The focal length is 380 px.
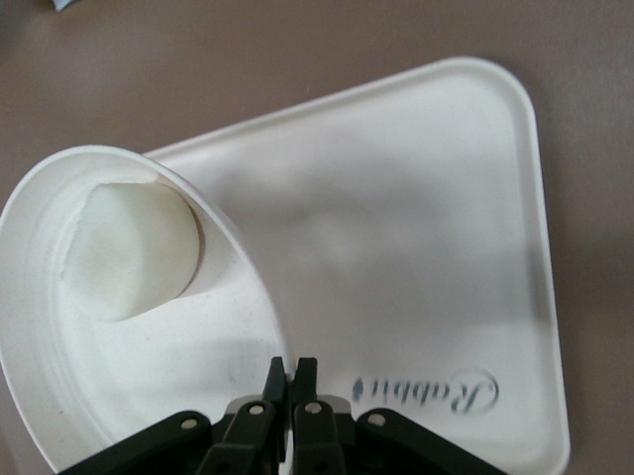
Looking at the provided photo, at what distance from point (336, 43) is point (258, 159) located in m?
0.083

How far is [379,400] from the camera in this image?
24.0 cm

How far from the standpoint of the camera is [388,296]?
0.224 m

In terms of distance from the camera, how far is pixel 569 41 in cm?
16.6

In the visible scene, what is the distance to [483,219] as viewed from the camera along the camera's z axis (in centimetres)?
19.3

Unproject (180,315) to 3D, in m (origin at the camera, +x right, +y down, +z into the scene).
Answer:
(-0.073, 0.040, 0.201)

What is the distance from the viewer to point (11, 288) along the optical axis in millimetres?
214

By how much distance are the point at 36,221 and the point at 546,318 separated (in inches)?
10.61

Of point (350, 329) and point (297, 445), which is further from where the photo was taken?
point (350, 329)

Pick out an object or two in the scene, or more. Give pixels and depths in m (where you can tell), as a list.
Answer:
- plate (119,328)
- bun (130,250): 0.163 m
- tray (416,257): 0.212 m

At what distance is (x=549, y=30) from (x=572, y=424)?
19.5 cm

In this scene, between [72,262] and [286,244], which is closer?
[72,262]

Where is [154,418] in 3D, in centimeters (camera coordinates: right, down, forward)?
(-9.7, 10.5, 22.2)

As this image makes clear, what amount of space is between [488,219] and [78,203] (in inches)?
8.36

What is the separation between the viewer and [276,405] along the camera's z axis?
0.408ft

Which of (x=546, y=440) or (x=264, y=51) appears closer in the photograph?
(x=546, y=440)

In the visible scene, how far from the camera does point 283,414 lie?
0.423 feet

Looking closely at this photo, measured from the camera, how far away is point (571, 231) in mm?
181
